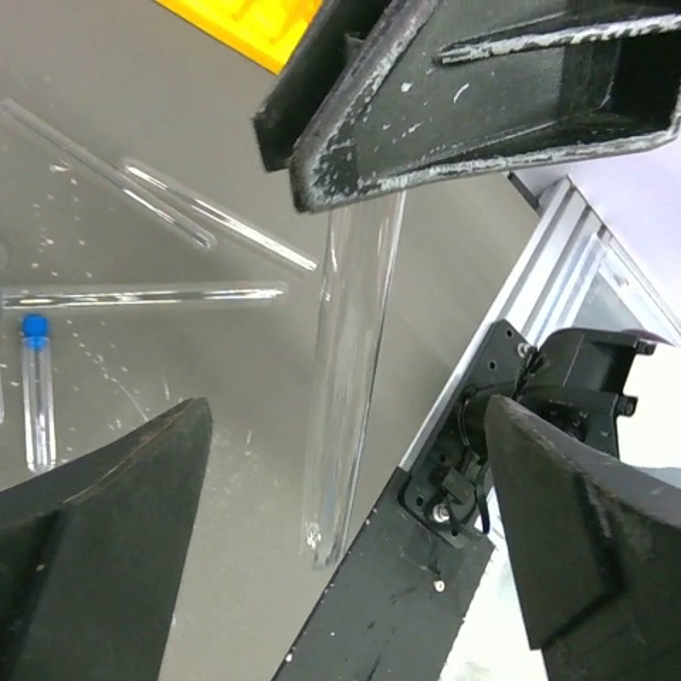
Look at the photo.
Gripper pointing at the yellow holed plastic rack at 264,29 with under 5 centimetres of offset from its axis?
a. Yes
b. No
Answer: b. No
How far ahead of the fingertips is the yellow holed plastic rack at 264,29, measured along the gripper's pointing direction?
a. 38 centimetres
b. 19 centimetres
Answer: a. 38 centimetres
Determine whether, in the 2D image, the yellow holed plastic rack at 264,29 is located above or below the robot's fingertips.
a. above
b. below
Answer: a. above
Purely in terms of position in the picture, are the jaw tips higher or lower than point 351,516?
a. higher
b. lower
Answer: a. higher
